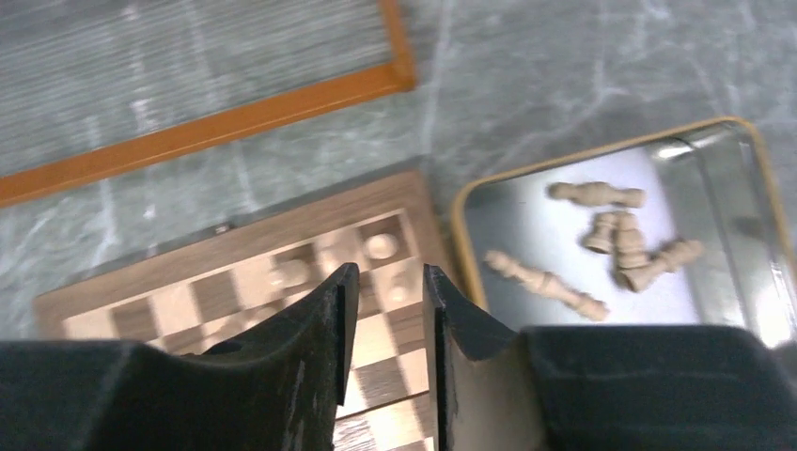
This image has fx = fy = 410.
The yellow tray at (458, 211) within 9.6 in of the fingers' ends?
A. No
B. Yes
B
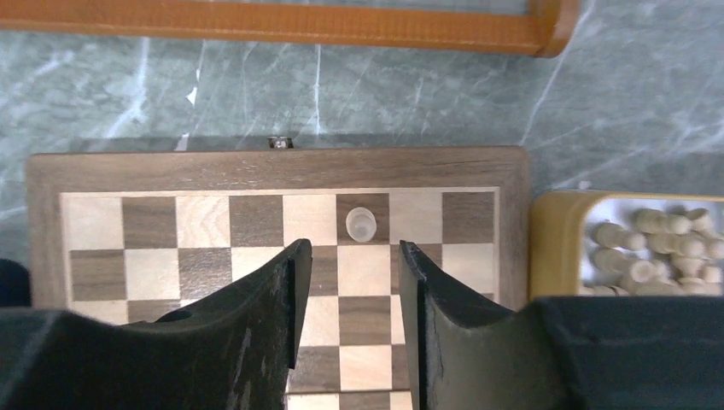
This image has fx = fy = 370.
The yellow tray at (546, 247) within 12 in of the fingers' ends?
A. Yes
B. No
A
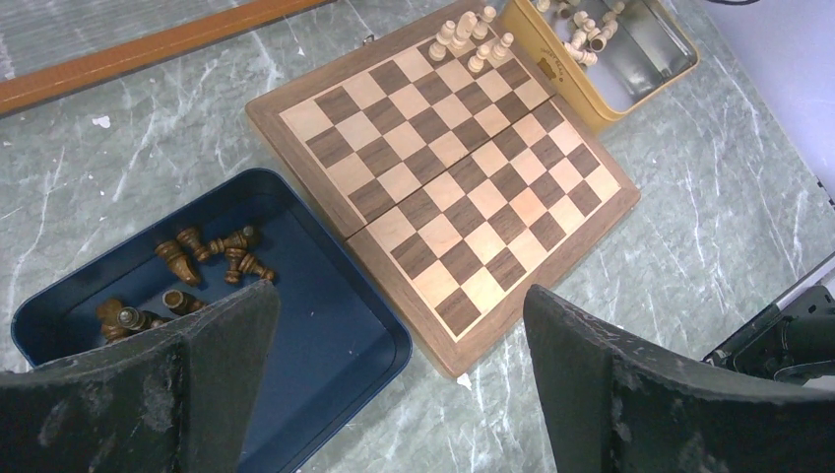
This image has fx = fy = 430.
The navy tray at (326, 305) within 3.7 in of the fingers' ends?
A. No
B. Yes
A
